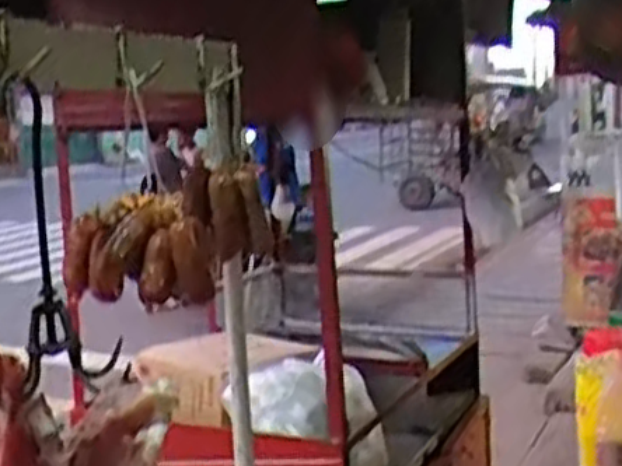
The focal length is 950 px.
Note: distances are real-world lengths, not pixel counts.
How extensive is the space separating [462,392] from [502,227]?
1.478ft

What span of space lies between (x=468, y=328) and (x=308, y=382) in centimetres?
89.2

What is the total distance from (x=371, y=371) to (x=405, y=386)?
0.388 feet

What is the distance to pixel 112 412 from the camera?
63.9 cm

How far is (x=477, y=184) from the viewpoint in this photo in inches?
90.61

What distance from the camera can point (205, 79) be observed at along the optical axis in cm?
95.7

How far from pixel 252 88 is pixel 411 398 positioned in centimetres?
78.1

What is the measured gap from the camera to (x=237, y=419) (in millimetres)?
1040

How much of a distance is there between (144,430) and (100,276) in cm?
18.7

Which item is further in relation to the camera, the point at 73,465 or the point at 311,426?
the point at 311,426

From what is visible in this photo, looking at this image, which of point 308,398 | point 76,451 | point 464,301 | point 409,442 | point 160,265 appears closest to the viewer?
point 76,451

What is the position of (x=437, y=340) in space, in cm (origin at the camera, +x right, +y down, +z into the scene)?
(35.0, 29.9, 266.7)

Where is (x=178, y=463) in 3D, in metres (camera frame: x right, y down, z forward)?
(-0.236, 0.413, 1.690)

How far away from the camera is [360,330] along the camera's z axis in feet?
8.093

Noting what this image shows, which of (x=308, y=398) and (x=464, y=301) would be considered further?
(x=464, y=301)

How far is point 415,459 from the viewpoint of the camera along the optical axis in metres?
2.092

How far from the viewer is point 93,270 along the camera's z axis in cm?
80.5

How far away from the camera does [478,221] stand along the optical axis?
2.495m

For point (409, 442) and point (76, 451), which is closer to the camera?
point (76, 451)

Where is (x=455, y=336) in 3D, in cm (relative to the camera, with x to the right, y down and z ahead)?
(39.0, 28.0, 259.9)

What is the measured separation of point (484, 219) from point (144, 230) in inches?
69.25

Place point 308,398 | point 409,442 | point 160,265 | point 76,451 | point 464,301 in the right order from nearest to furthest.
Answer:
point 76,451 → point 160,265 → point 308,398 → point 409,442 → point 464,301

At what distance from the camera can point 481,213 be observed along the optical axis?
7.861ft
